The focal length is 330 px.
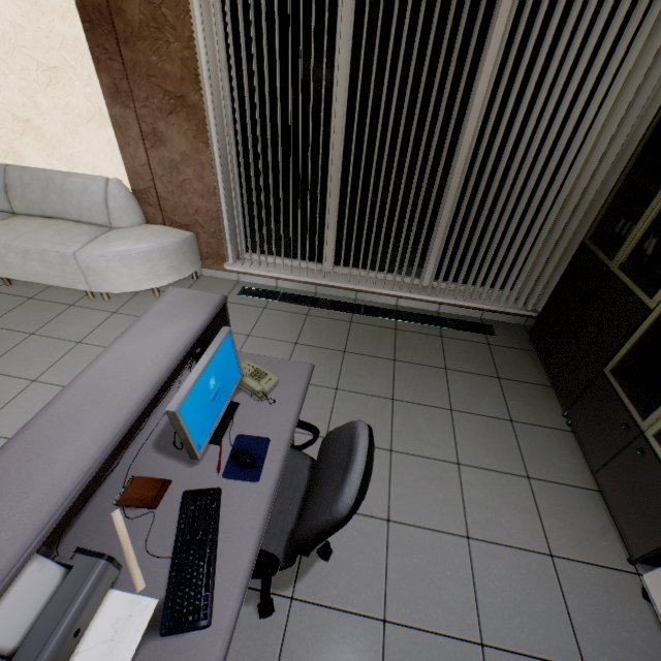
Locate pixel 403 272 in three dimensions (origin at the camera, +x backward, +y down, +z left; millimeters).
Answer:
(-3637, -642, -801)

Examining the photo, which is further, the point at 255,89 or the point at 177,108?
the point at 177,108

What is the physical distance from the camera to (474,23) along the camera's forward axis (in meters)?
2.57

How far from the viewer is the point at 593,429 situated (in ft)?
8.03

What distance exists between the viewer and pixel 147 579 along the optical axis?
1.18 metres

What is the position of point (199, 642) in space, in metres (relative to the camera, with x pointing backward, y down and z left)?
(-1.07, 1.01, 0.42)

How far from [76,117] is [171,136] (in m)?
1.01

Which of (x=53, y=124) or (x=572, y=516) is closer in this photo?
(x=572, y=516)

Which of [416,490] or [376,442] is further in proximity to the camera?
[376,442]

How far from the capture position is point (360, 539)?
2.03m

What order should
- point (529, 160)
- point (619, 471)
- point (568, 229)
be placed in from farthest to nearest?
point (568, 229)
point (529, 160)
point (619, 471)

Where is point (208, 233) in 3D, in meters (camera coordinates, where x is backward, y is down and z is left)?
(-3.90, -1.14, 1.44)

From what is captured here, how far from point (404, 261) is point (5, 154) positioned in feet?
15.4

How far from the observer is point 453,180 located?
3201mm

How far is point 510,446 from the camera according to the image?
103 inches

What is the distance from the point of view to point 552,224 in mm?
3039

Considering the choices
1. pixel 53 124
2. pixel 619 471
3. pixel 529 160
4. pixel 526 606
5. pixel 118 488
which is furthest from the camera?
pixel 53 124

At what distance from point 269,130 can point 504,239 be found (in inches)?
97.7

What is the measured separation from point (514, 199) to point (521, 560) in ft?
9.15

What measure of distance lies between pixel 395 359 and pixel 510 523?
1572 millimetres

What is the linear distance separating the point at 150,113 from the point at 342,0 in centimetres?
202

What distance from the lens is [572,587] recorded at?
191cm

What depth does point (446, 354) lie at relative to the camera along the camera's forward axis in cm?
339
